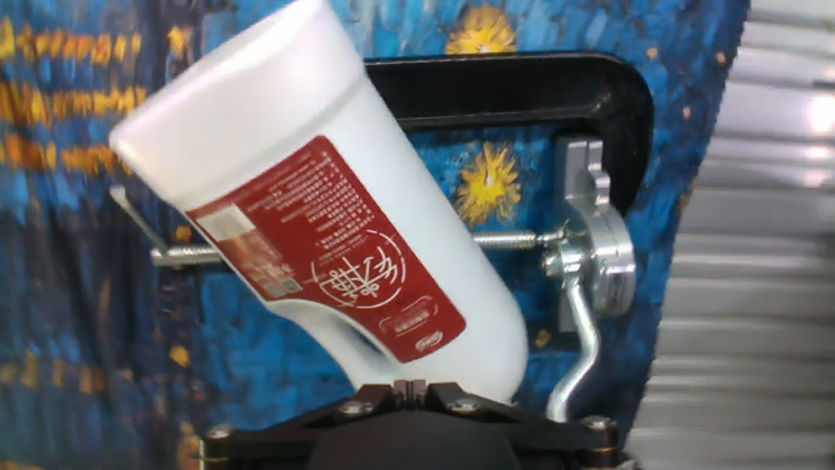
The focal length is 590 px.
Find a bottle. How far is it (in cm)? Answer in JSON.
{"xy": [265, 144], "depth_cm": 25.8}
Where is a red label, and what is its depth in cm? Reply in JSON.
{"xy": [300, 229], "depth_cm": 27.9}
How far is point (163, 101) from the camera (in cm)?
25.9
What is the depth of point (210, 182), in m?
0.271
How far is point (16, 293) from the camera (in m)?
0.403
